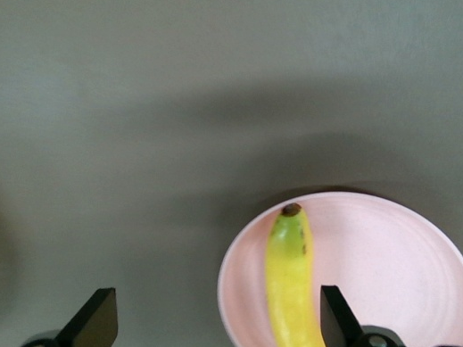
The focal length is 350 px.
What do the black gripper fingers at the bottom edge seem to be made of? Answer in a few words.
Hard black plastic

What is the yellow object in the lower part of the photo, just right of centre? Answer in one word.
Banana

How far is it from the fingertips to the pink plate at [390, 281], in centimetres? Return JSON.
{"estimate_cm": 18.0}

How far is the banana at [292, 300] from me, looking through this camera, in centimetres? Return JSON.
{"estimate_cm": 27.1}

With depth held fixed, what translation aligns the gripper with the banana at [292, 300], in centimetres? Return JSON. Positive means right and down.
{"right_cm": 5.2, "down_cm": 5.8}

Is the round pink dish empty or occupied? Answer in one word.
Occupied

